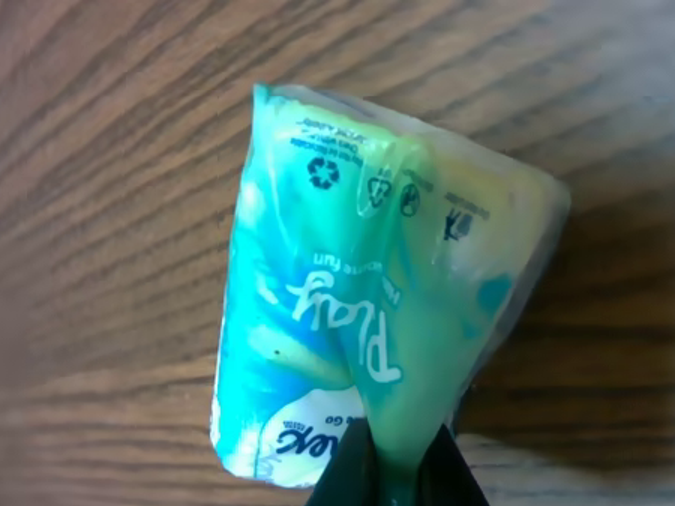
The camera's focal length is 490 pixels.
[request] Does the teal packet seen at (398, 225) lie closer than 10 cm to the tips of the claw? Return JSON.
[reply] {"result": true}
